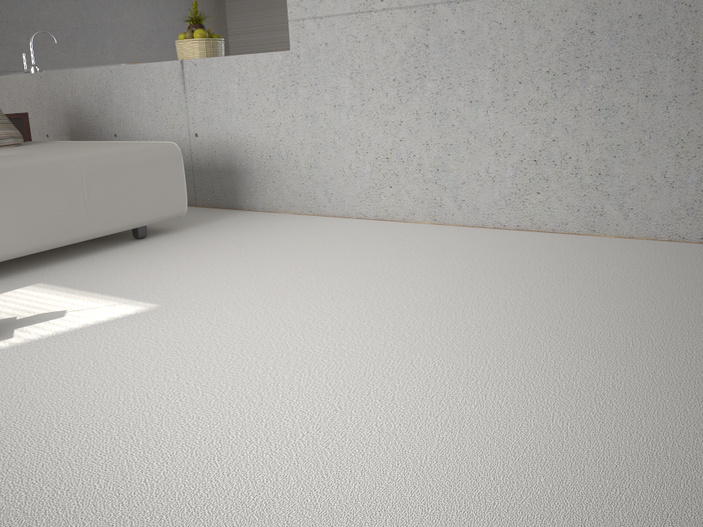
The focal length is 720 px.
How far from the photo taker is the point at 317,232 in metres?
3.97

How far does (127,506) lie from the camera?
4.90ft

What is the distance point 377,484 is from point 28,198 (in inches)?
100

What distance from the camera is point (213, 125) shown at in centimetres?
479

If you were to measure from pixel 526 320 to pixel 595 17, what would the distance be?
169cm

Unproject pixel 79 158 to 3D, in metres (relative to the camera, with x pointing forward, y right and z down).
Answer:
(3.61, -1.37, -0.53)

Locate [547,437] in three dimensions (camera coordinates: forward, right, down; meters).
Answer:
(1.66, 0.44, 0.39)

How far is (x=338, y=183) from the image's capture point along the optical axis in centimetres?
433

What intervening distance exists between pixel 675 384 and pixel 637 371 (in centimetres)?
12

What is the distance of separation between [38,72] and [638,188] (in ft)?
15.4

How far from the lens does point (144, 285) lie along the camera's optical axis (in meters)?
3.11

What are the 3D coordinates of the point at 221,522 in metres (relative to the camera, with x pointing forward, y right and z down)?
(1.42, -0.25, 0.49)

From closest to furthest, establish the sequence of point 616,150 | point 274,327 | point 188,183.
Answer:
point 274,327, point 616,150, point 188,183

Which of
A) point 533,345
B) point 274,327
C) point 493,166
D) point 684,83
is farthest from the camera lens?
point 493,166

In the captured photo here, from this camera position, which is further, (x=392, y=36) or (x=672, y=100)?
(x=392, y=36)

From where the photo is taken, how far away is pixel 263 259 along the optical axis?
11.3 ft

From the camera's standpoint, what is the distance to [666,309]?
2.43 meters

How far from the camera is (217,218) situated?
4.55 meters

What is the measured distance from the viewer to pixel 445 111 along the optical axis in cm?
382

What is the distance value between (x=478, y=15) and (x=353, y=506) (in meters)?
2.83

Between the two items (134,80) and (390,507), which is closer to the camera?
(390,507)

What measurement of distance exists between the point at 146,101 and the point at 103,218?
65.4 inches

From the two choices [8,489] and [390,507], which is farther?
[8,489]
